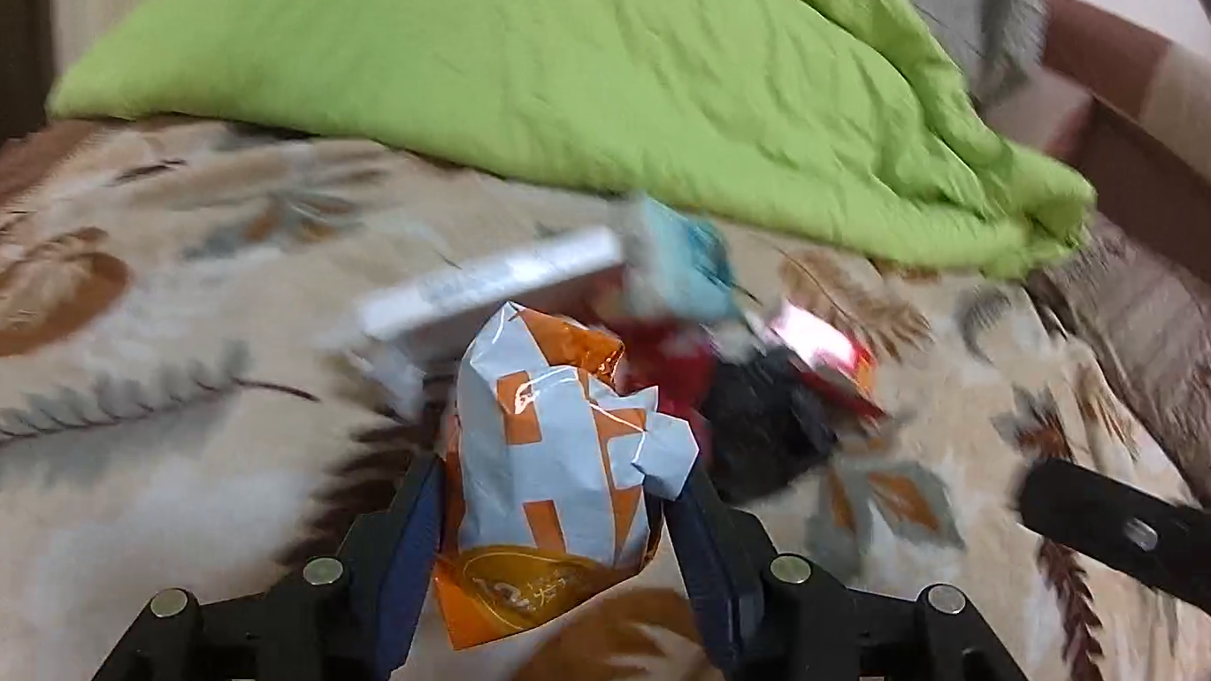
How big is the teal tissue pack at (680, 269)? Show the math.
Real span ≈ 4.9 cm
Endpoints: (677, 211), (683, 322)
Span in pixels = √((683 - 677)² + (322 - 211)²) = 111 px
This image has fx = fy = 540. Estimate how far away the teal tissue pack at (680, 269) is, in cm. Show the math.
Distance from the camera = focal length · real span / span in pixels = 540 · 4.9 / 111 = 23.8 cm
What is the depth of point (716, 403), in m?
0.212
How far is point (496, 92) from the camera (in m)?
0.420
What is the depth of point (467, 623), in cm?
10.7
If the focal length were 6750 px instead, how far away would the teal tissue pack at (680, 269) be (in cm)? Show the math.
Distance from the camera = focal length · real span / span in pixels = 6750 · 4.9 / 111 = 298.0 cm
